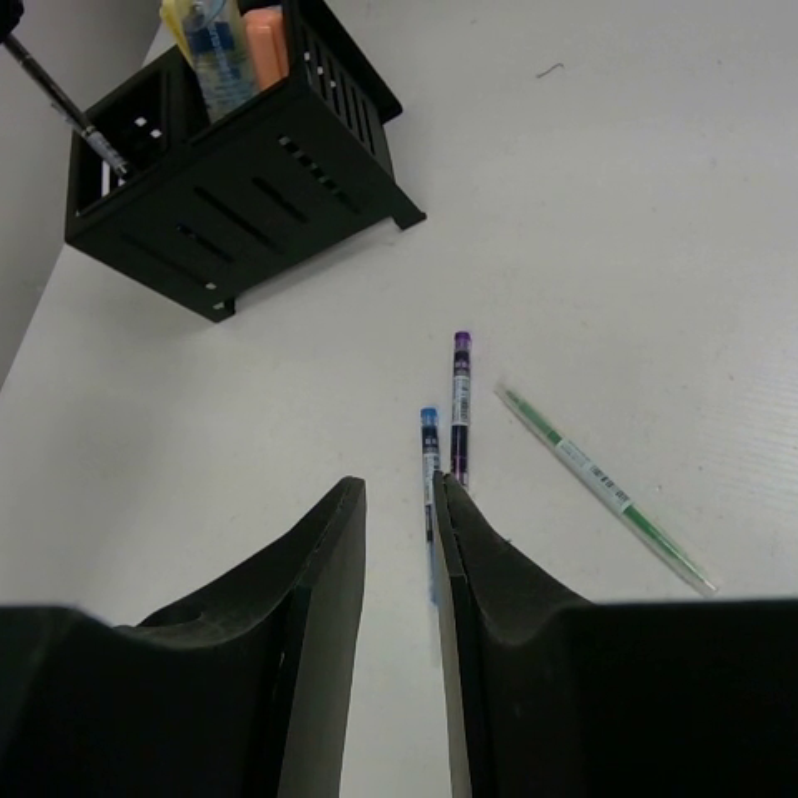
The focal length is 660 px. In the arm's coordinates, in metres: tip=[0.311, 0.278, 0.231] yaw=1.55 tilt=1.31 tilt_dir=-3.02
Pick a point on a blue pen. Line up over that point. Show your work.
Blue pen: pixel (431, 448)
Where the gripper would land: (614, 590)
Offset right in the image ≈ -0.094 m
Offset up in the image ≈ 0.086 m
Image right, in the arm's axes = (cos(yaw), sin(yaw)) = (cos(1.55), sin(1.55)) = (0.021, 1.000)
Image up, in the arm's axes = (-sin(yaw), cos(yaw)) = (-1.000, 0.021)
Move = offset right · image right + offset up · image up = -0.094 · (0.021, 1.000) + 0.086 · (-1.000, 0.021) = (-0.088, -0.092) m
Goal = tip + move = (0.311, 0.278) + (-0.088, -0.092) = (0.223, 0.186) m
Length of the move = √((-0.088)² + (-0.092)²) = 0.127 m
Lined up to begin with (within 0.02 m)? 0.127 ≥ 0.02, so no
